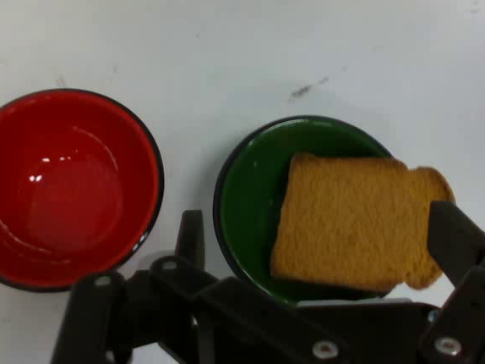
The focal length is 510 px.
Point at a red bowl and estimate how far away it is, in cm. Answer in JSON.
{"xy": [58, 187], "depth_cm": 42.8}
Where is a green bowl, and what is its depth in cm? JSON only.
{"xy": [248, 187], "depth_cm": 41.2}
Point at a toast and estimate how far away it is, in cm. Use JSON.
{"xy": [355, 221], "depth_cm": 37.9}
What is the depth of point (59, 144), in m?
0.427
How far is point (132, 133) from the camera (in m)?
0.397
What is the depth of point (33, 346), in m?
0.400
